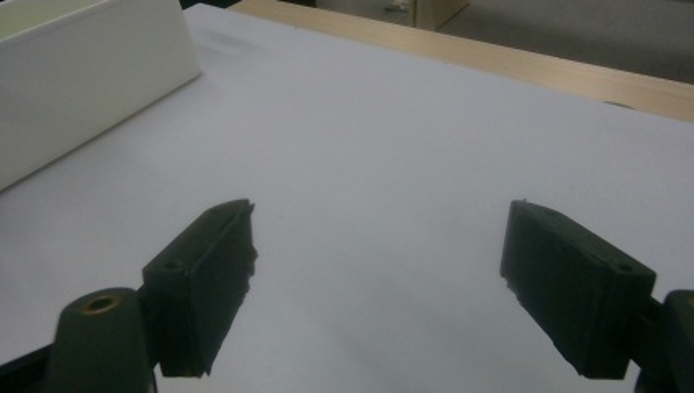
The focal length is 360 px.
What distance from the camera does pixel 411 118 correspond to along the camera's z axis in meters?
0.297

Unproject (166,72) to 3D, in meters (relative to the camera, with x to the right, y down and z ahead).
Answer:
(-0.176, -0.120, 0.345)

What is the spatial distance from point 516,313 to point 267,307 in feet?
0.438

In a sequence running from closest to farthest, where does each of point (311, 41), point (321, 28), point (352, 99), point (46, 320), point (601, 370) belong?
point (601, 370) < point (46, 320) < point (352, 99) < point (311, 41) < point (321, 28)

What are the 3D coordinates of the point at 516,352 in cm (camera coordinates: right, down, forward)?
(8.3, 7.6, 17.2)

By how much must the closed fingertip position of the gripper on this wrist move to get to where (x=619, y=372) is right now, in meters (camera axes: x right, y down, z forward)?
(0.045, 0.028, -0.042)

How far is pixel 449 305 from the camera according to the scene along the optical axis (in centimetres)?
19.1

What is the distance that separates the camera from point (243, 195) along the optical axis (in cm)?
25.7

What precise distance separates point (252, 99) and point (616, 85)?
1.127 feet

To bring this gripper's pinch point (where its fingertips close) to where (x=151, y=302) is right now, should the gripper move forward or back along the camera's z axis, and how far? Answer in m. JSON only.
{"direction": "back", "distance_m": 0.050}

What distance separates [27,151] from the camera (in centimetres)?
28.1

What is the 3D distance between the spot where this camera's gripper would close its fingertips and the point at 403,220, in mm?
121

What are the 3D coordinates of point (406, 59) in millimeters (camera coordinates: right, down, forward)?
(61, -138, 360)

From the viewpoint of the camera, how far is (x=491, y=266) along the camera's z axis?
7.98 inches

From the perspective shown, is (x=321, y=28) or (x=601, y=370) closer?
(x=601, y=370)

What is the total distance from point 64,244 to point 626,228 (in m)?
0.362

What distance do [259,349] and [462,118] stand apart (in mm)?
227

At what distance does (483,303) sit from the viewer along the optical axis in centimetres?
18.9

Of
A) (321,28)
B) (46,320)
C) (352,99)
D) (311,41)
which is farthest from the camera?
(321,28)

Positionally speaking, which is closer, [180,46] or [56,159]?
[56,159]

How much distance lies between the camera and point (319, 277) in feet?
0.684

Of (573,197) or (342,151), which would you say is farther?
(342,151)

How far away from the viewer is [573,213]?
0.723 ft

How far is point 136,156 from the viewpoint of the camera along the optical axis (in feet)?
0.981

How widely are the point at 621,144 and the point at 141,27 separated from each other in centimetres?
39.9

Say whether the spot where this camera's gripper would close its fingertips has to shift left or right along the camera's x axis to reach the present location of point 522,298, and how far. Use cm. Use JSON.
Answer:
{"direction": "right", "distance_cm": 3.6}

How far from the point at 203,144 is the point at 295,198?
109mm
